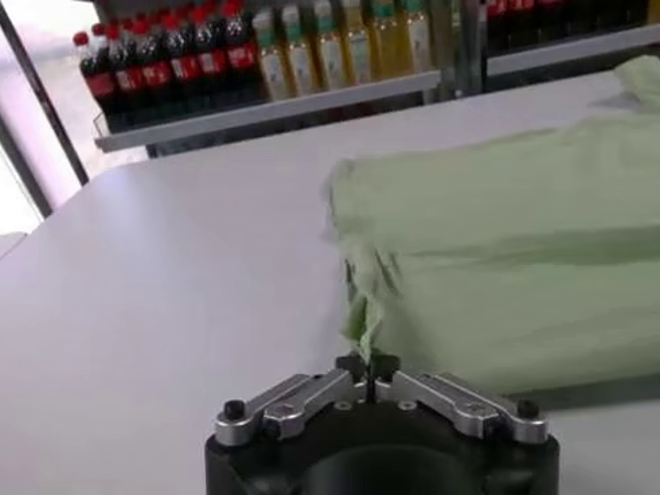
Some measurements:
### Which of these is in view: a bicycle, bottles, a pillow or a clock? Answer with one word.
Bottles

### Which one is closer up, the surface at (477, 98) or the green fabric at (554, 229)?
Closer: the green fabric at (554, 229)

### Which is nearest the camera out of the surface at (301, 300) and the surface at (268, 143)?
The surface at (301, 300).

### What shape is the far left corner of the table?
The far left corner of the table is rounded.

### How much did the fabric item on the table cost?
The photo doesn't show what the fabric item cost, so I can't tell.

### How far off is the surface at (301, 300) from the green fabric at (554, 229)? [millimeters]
Roughly 186 mm in a straight line.

